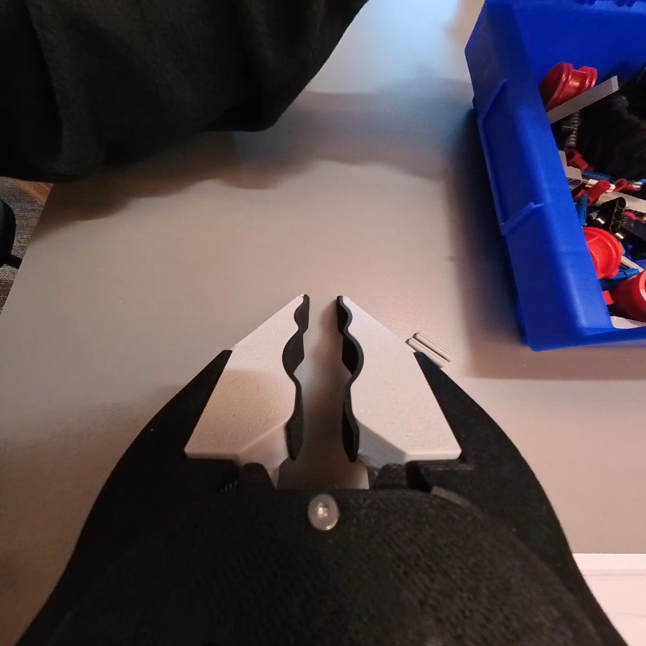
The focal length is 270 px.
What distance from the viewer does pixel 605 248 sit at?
13.8 centimetres

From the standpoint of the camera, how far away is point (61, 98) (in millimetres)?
109

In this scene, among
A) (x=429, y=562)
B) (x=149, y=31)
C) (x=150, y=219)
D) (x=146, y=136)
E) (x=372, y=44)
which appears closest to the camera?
(x=429, y=562)

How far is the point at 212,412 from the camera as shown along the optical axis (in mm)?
72

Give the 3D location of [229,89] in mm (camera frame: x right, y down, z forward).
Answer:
(-45, -112, 130)

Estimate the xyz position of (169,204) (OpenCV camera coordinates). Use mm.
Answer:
(-96, -74, 170)

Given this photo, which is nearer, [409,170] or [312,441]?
[312,441]

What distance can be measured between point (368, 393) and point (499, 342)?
0.114 m

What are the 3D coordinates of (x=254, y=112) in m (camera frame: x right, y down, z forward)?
(-0.036, -0.112, 0.145)

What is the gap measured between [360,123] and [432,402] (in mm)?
204

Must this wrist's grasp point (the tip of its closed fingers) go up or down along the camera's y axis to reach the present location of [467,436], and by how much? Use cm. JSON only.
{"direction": "down", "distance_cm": 4.3}

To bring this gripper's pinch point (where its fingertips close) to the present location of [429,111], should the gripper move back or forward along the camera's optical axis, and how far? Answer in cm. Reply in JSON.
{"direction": "forward", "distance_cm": 4.9}

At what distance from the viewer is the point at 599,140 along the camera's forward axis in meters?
0.166

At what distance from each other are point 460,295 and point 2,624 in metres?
0.259

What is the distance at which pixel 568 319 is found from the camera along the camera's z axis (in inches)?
4.21

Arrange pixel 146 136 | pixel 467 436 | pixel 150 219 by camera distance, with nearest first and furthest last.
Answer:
1. pixel 467 436
2. pixel 146 136
3. pixel 150 219

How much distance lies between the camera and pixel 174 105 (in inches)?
4.94

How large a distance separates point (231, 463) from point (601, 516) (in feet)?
0.586

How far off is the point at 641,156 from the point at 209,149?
264mm

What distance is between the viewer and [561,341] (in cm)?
11.1

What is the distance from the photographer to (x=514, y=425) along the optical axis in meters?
0.140

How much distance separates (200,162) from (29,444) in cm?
18.2

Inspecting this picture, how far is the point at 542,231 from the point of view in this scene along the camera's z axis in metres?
0.119

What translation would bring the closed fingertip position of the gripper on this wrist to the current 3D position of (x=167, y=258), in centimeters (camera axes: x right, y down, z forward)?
(-9.2, -2.3, 0.7)

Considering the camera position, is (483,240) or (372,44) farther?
(372,44)

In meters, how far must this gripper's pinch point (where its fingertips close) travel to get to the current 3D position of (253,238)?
0.058

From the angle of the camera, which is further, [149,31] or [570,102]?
[570,102]
